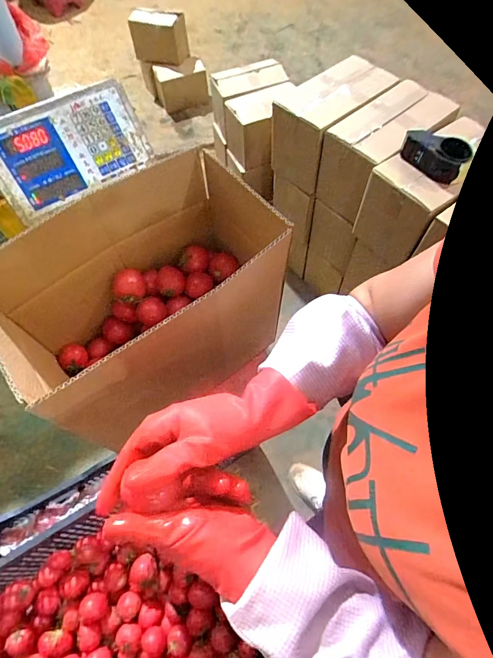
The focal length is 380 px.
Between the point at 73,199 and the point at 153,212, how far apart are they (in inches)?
5.68

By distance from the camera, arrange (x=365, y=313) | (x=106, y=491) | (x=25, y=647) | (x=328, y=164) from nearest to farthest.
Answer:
1. (x=106, y=491)
2. (x=365, y=313)
3. (x=25, y=647)
4. (x=328, y=164)

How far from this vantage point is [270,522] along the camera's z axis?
1.09 m

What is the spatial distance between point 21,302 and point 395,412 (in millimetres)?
487

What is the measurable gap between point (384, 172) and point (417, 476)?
821 mm

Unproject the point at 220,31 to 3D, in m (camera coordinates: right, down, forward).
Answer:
(-0.154, -1.770, 2.261)

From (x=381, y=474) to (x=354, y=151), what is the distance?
37.19 inches

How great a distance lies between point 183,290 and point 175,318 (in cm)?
21.8

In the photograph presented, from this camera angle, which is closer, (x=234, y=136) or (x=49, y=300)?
(x=49, y=300)

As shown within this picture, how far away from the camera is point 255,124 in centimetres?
122.8

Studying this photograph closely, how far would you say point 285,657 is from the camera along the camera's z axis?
27.9cm

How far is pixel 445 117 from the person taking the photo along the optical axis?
964mm

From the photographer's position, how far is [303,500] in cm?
112.9

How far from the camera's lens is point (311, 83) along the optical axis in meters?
1.07

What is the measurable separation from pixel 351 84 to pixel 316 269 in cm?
55.5

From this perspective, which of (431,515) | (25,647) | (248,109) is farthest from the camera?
(248,109)

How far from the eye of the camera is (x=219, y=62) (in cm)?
229.4

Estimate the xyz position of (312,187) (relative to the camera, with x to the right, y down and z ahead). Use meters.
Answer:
(0.198, -0.422, 1.132)

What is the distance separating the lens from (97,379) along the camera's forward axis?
15.64 inches

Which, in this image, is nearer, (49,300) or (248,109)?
(49,300)

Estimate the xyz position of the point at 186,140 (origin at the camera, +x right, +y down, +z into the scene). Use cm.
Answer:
(-31.2, -97.8, 196.6)

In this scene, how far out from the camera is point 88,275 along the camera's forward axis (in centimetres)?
56.8

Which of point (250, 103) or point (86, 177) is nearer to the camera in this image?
point (86, 177)
